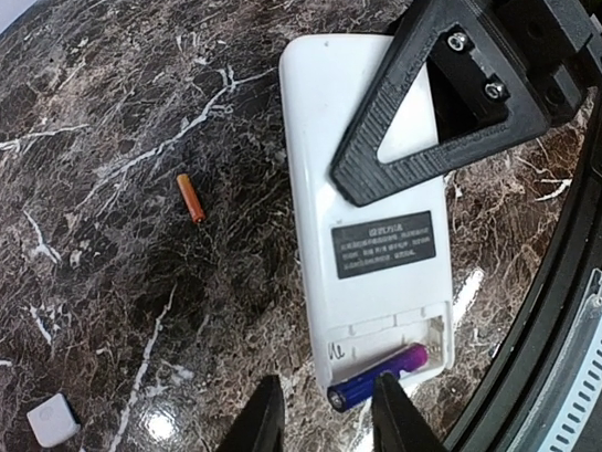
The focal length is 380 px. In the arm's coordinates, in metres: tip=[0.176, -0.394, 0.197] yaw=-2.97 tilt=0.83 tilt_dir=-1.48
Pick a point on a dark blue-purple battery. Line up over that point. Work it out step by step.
Dark blue-purple battery: pixel (347, 393)
Where the gripper would land: (321, 379)
Offset right in the image ≈ 0.008 m
Offset up in the image ≈ -0.004 m
Image right, in the arm's axes = (cos(yaw), sin(yaw)) = (cos(-2.97), sin(-2.97)) = (-0.985, -0.171)
Image up, in the arm's axes = (-sin(yaw), cos(yaw)) = (0.171, -0.985)
Move = offset right · image right + offset up · image up = 0.008 · (-0.985, -0.171) + (-0.004) · (0.171, -0.985) = (-0.009, 0.003) m
Goal = tip + move = (0.176, -0.394) + (-0.009, 0.003) = (0.167, -0.391) m
Length of the move = √((-0.009)² + 0.003²) = 0.009 m
Lined up already (within 0.02 m)? 0.009 < 0.02, so yes
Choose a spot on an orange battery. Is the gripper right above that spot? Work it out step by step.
Orange battery: pixel (198, 214)
Where the gripper would land: (321, 379)
Offset right in the image ≈ -0.087 m
Offset up in the image ≈ 0.109 m
Image right, in the arm's axes = (cos(yaw), sin(yaw)) = (cos(-2.97), sin(-2.97)) = (-0.985, -0.171)
Image up, in the arm's axes = (-sin(yaw), cos(yaw)) = (0.171, -0.985)
Move = offset right · image right + offset up · image up = -0.087 · (-0.985, -0.171) + 0.109 · (0.171, -0.985) = (0.104, -0.092) m
Goal = tip + move = (0.176, -0.394) + (0.104, -0.092) = (0.280, -0.486) m
Length of the move = √(0.104² + (-0.092)²) = 0.139 m
Lined up (within 0.02 m)? 0.139 ≥ 0.02, so no
